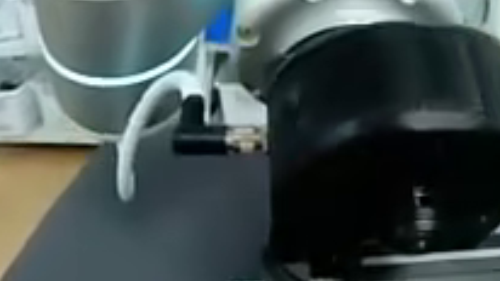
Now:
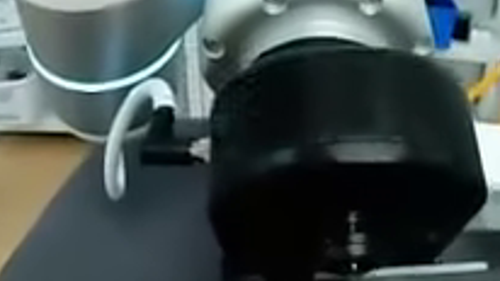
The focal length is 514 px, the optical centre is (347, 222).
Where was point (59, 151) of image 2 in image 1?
[53, 161]
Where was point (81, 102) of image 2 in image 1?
[93, 100]
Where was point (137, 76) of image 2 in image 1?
[155, 71]
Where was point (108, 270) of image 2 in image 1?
[112, 275]
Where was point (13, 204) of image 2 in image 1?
[6, 215]
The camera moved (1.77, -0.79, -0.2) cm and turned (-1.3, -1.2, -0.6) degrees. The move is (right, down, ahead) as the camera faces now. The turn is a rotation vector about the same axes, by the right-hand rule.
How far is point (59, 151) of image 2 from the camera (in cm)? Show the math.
In image 1: (53, 161)
Lens distortion: too large to triangulate
Estimated depth ≈ 200.4 cm
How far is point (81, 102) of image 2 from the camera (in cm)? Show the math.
In image 1: (93, 100)
Lens distortion: too large to triangulate
Estimated depth ≈ 26.5 cm
